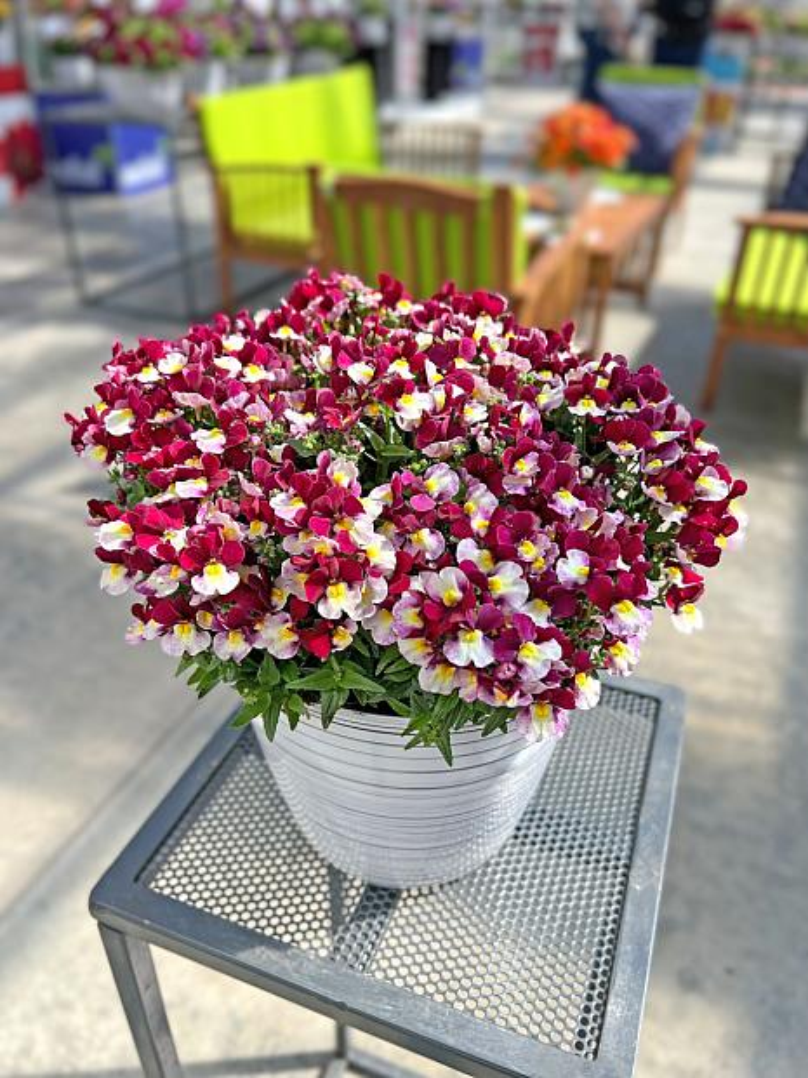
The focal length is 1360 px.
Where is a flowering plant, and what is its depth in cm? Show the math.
Location: (402, 508)
Edges: (73, 445), (735, 539)
Apparent size = √((735 - 73)² + (539 - 445)²) = 669 px
Physical size ≈ 47.7 cm
Depth = focal length × physical size / apparent size = 1360 × 47.7 / 669 = 97.0 cm
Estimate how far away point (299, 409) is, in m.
1.022
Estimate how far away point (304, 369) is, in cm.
107.0
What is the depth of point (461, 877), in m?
1.058
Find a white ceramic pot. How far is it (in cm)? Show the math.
Location: (404, 793)
Edges: (275, 779), (525, 807)
Apparent size = √((525 - 275)² + (807 - 779)²) = 252 px
Physical size ≈ 18.7 cm
Depth = focal length × physical size / apparent size = 1360 × 18.7 / 252 = 100.9 cm
